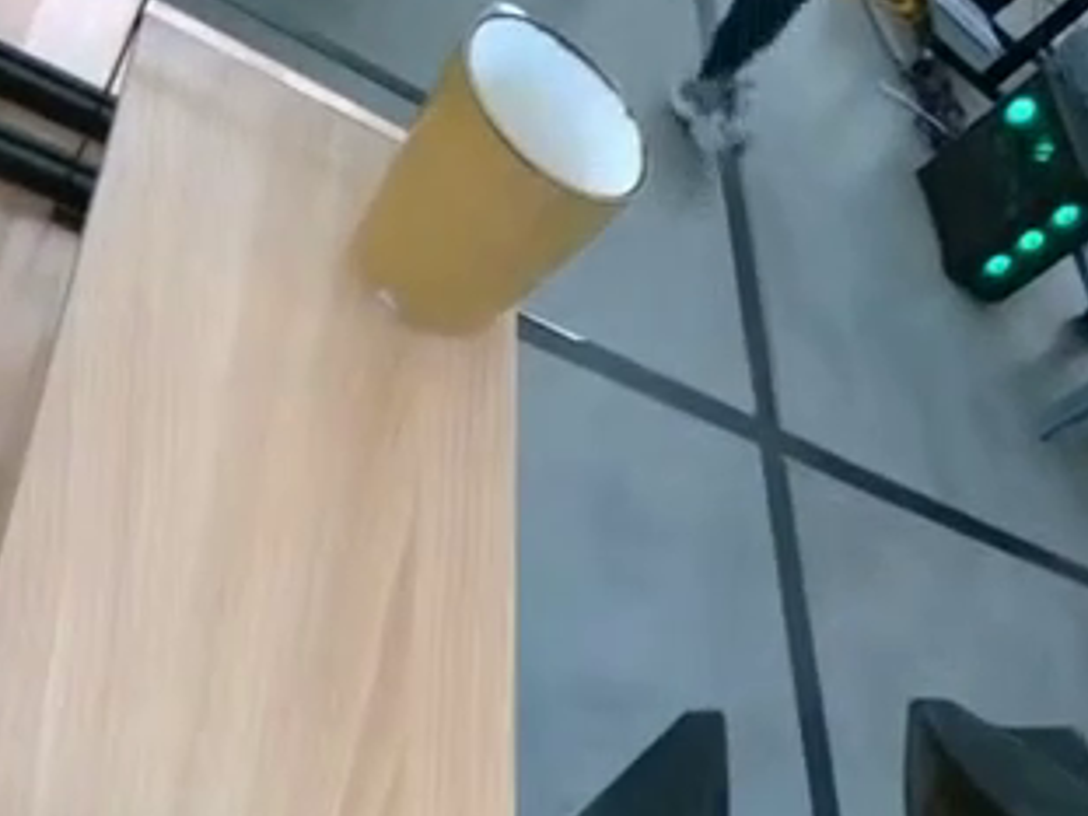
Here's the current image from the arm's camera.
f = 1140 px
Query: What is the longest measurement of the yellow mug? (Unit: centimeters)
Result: 13.9cm.
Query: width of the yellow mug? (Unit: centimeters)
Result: 8.5cm.
